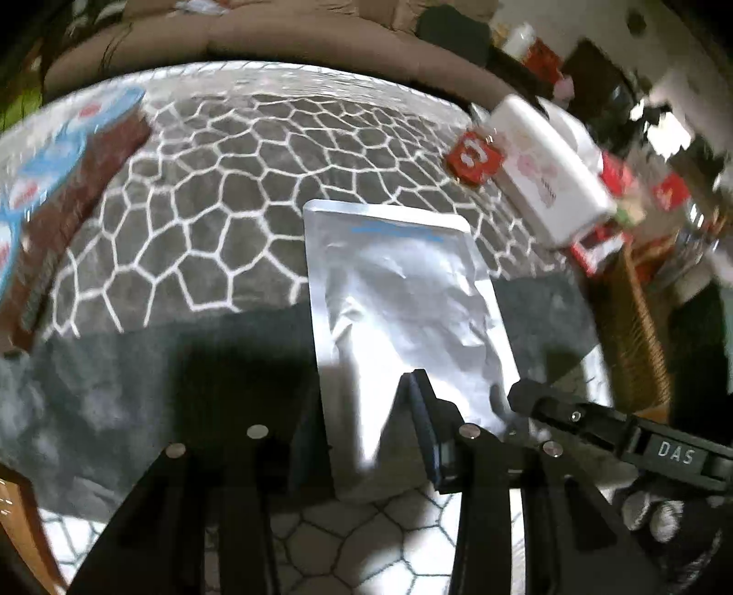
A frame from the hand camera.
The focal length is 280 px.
Question: how far is the point at 245,100 from the point at 470,213 in real life
No need to be exact.
Answer: about 235 millimetres

Question: How far is the point at 548,470 located from the point at 540,307? No need to be exact.
Answer: about 191 millimetres

Question: Check whether the point at 470,213 lies at a greater depth than the point at 256,293. Yes or no?
Answer: yes

Question: closer to camera: the point at 548,470 or the point at 453,154?
Answer: the point at 548,470

Question: Find the depth of the point at 245,100. No need to be exact.
Answer: about 197 millimetres

